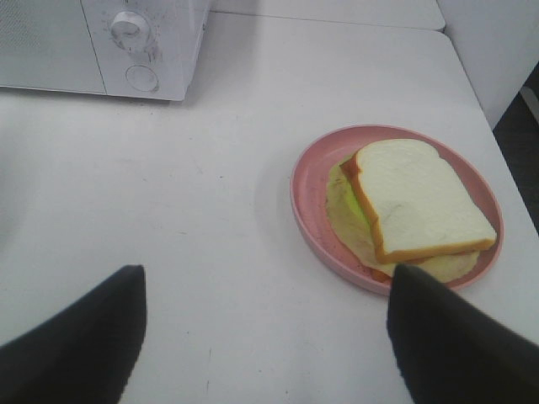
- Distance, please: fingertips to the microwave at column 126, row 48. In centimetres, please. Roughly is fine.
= 39
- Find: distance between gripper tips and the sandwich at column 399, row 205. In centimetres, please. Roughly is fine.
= 29
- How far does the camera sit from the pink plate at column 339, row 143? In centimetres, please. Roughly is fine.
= 48
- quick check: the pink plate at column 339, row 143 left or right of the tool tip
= right
